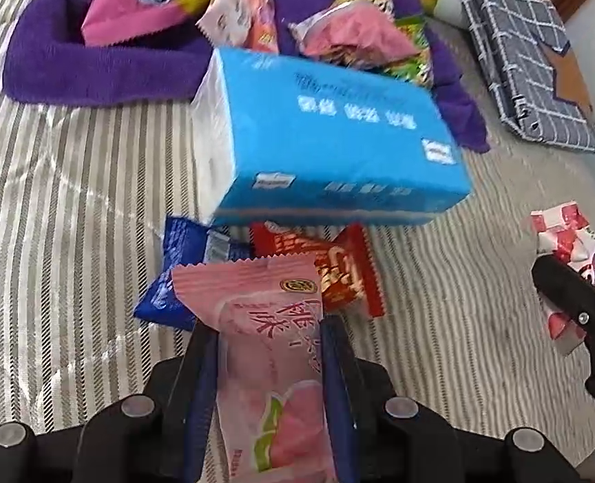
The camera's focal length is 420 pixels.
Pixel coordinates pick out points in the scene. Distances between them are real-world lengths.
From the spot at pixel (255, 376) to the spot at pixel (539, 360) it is 29 centimetres.
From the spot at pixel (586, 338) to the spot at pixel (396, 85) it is 19 centimetres.
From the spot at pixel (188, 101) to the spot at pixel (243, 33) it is 6 centimetres.
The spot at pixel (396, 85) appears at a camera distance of 26 centimetres.
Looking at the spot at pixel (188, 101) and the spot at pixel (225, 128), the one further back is the spot at pixel (188, 101).
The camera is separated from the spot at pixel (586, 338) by 15 centimetres.
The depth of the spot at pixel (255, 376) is 11 centimetres.
